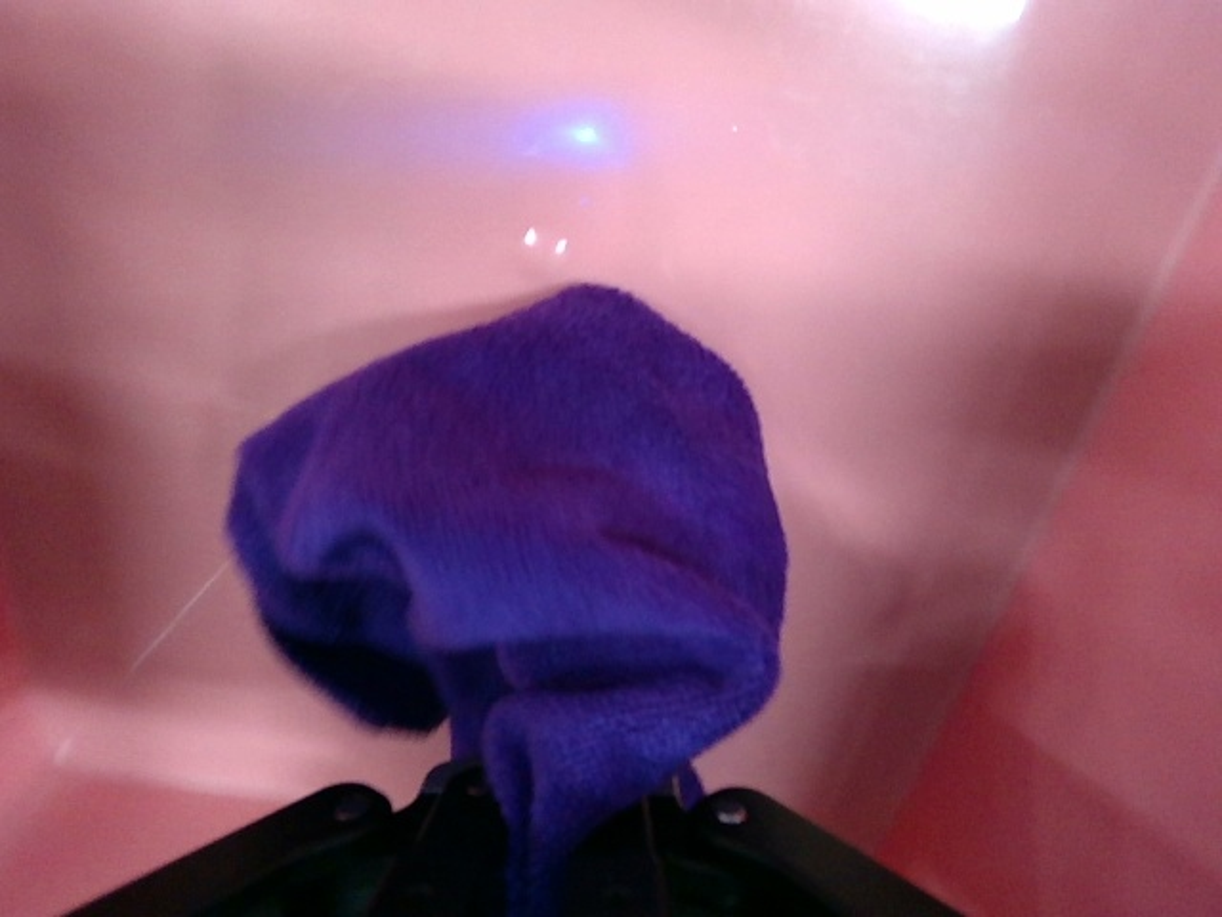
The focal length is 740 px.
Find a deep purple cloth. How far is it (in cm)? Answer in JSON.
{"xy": [510, 530], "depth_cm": 10.2}
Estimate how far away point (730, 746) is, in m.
0.18
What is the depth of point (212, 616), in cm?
16.5
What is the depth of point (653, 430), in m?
0.11
